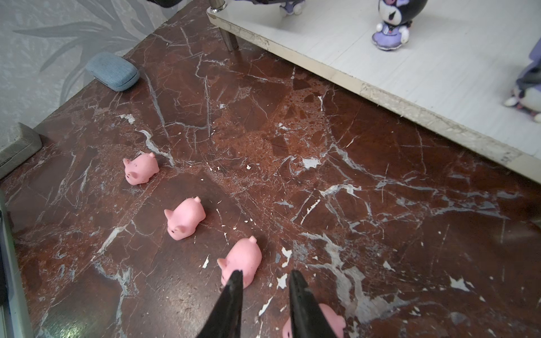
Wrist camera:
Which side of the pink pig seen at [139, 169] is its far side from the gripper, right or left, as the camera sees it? left
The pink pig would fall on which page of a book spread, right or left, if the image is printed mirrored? right
